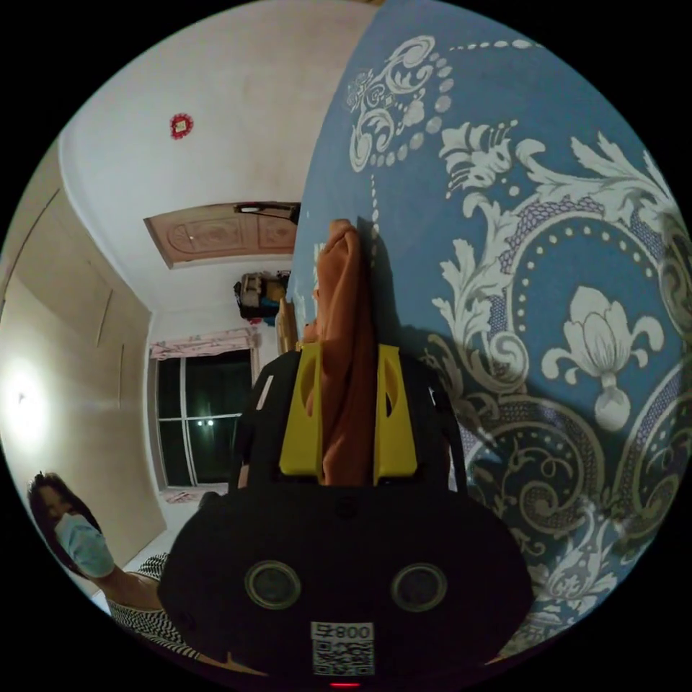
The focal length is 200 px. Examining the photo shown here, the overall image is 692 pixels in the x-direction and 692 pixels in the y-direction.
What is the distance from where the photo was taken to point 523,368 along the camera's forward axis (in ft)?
0.29

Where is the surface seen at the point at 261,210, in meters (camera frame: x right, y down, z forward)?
(-1.056, -1.749, 1.993)

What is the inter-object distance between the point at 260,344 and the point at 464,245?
4.00m

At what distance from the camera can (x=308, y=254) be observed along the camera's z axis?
2.046ft

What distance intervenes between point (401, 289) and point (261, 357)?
12.654 ft

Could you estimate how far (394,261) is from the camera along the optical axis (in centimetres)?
19.8

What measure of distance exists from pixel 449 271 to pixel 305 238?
2.136 ft

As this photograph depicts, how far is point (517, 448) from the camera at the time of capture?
90 millimetres

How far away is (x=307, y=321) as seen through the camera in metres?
0.76

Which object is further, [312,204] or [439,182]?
[312,204]

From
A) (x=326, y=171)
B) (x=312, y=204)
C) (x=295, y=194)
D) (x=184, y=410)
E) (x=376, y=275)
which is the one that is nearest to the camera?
(x=376, y=275)

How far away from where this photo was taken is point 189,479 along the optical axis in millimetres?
2776

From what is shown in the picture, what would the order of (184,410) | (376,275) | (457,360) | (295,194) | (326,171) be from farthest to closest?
(184,410)
(295,194)
(326,171)
(376,275)
(457,360)

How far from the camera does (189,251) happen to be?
2.18 metres

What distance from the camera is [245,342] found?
355.9 centimetres

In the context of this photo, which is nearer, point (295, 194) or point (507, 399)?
point (507, 399)

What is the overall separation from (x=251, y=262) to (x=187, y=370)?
2541mm

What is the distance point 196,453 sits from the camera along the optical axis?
3.02m

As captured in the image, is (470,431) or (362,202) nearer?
(470,431)

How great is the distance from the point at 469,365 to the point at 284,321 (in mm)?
1062

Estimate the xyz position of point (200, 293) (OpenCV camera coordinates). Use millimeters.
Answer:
(-2750, -1093, 3093)

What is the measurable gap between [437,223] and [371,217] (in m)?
0.12

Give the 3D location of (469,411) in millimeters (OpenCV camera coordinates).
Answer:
(90, 43, 129)
